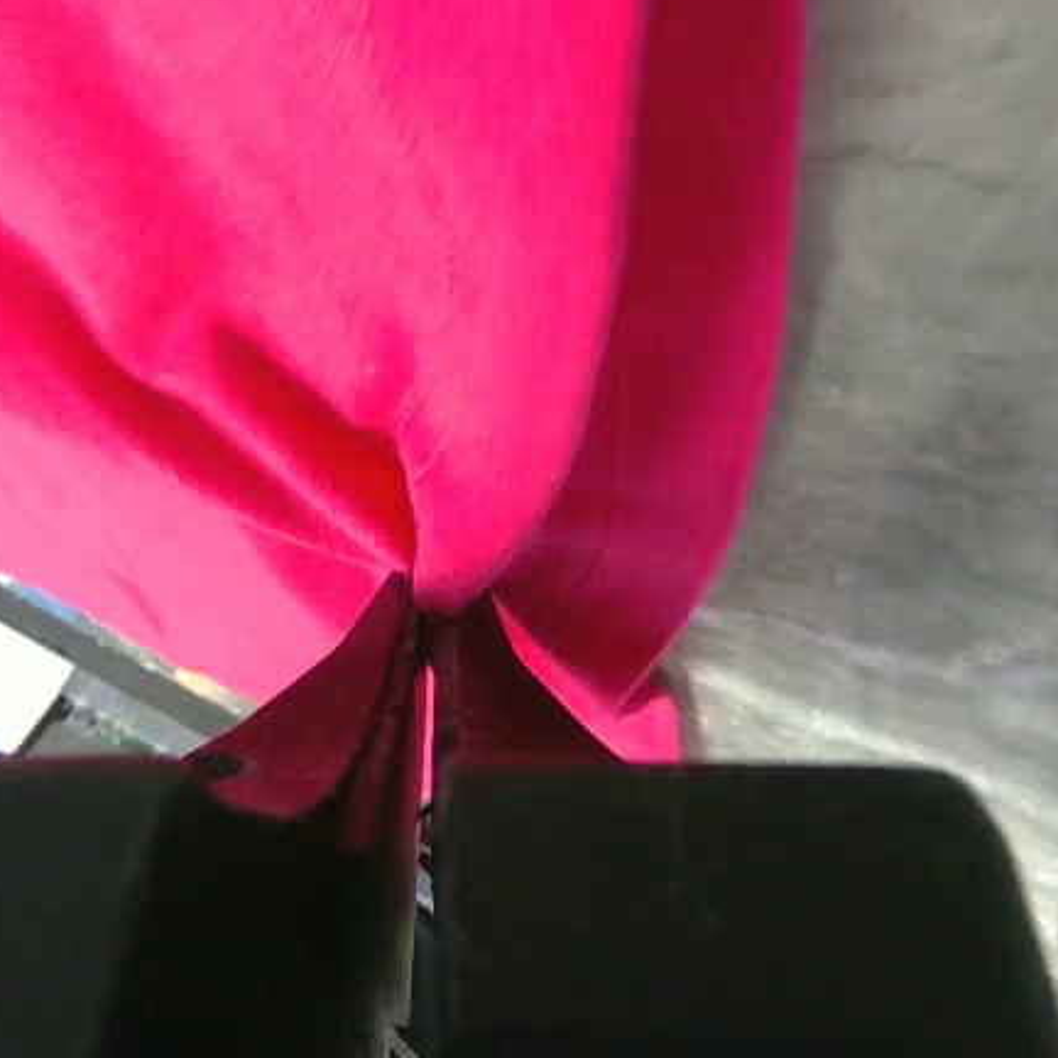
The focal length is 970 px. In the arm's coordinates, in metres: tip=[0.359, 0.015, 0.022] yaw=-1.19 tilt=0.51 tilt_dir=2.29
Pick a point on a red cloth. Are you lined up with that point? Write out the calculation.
Red cloth: at (204, 255)
Spot straight below the gripper: (456, 553)
Offset right in the picture ≈ -0.032 m
Offset up in the picture ≈ 0.053 m
Picture right, in the arm's axes = (cos(yaw), sin(yaw)) = (cos(-1.19), sin(-1.19)) = (0.372, -0.928)
Picture up, in the arm's axes = (-sin(yaw), cos(yaw)) = (0.928, 0.372)
Move = offset right × picture right + offset up × picture up = -0.032 × (0.372, -0.928) + 0.053 × (0.928, 0.372) = (0.037, 0.049) m
Goal = tip + move = (0.359, 0.015) + (0.037, 0.049) = (0.396, 0.064) m
Distance to move = √(0.037² + 0.049²) = 0.061 m
Lined up (within 0.02 m)? 0.061 ≥ 0.02, so no
